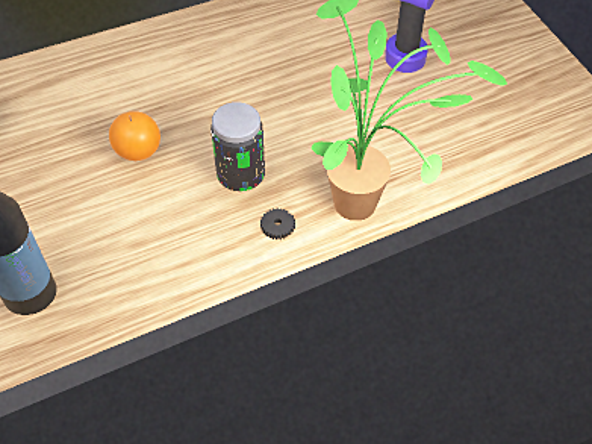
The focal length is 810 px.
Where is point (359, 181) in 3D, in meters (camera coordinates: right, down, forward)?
(0.096, -0.062, 1.221)

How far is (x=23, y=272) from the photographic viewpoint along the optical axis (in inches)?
43.69

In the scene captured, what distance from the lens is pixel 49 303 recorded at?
119.5 centimetres

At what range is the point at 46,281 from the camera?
1166mm

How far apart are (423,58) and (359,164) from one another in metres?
0.35

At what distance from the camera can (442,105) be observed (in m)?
1.10

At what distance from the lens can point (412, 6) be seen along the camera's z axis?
54.20 inches

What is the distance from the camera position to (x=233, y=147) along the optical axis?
122.7 cm

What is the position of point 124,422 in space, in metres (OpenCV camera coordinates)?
(-0.149, 0.175, 0.713)

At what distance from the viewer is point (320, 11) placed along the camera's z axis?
1.12 metres

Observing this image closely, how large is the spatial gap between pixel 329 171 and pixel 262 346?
54.9 cm

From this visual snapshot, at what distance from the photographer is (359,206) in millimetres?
1243

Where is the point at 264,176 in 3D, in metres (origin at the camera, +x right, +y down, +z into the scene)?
(-0.051, -0.074, 1.330)

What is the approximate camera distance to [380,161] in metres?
1.24
